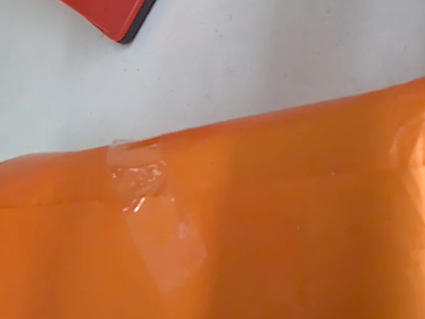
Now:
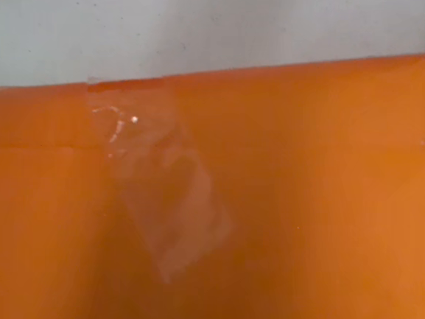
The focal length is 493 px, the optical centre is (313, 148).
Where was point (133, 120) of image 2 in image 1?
[138, 175]
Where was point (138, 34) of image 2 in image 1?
[172, 91]
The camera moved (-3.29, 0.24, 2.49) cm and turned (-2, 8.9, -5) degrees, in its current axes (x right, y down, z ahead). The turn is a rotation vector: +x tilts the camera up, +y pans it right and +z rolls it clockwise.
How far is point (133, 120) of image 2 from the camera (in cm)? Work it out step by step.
Same point in image 1: (138, 175)
Lens distortion: small
Corrected for the turn = (138, 175) rotated by (2, -8.9, 5) degrees = (45, 139)
Disparity in x = 45 - 133 = -88 px
Pixels from centre = 45 - 313 = -268 px
Depth = (focal length * move right - pixels from centre * move ahead) / disparity = (493 * (-3.29) - (-268) * 2.49) / (-88) = (-1621.97 - (-667.32)) / (-88) = -954.65 / (-88) = 10.8 cm
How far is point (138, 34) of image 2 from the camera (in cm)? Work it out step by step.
Same point in image 1: (172, 91)
Lens distortion: small, but non-square pixels can throw off triangulation
Depth ~ 22.2 cm
